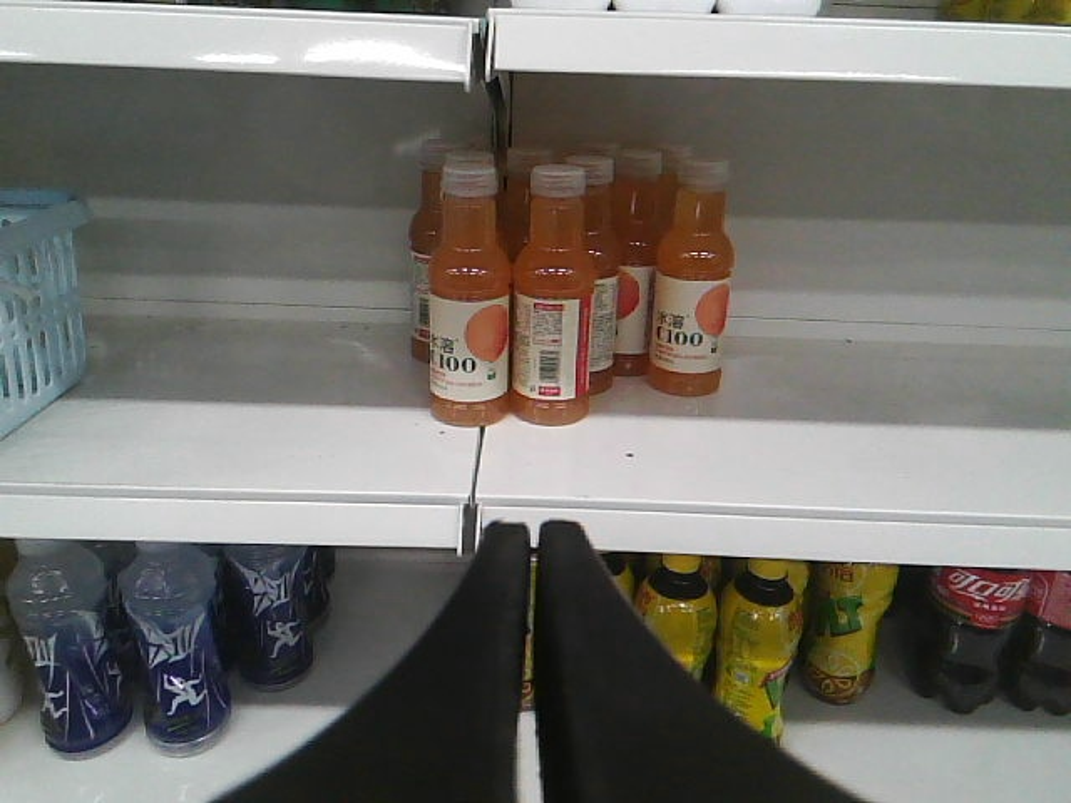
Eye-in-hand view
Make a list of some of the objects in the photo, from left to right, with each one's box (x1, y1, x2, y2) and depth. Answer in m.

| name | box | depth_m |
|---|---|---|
| light blue plastic basket | [0, 189, 89, 438] | 0.633 |
| dark blue bottle | [8, 540, 132, 756] | 0.650 |
| dark blue bottle | [119, 542, 231, 756] | 0.656 |
| dark blue bottle | [224, 545, 313, 691] | 0.748 |
| orange juice bottle | [408, 139, 459, 363] | 0.712 |
| orange juice bottle | [430, 162, 510, 427] | 0.599 |
| orange juice bottle | [502, 147, 552, 261] | 0.632 |
| orange juice bottle | [510, 164, 596, 425] | 0.607 |
| orange juice bottle | [566, 156, 621, 395] | 0.647 |
| orange juice bottle | [612, 149, 663, 376] | 0.697 |
| yellow bottle | [636, 554, 718, 679] | 0.660 |
| orange juice bottle | [648, 159, 735, 396] | 0.669 |
| orange juice bottle | [656, 144, 693, 234] | 0.711 |
| yellow bottle | [715, 559, 800, 743] | 0.659 |
| yellow bottle | [803, 562, 899, 704] | 0.738 |
| cola bottle | [909, 567, 1031, 714] | 0.739 |
| cola bottle | [1006, 570, 1071, 714] | 0.762 |

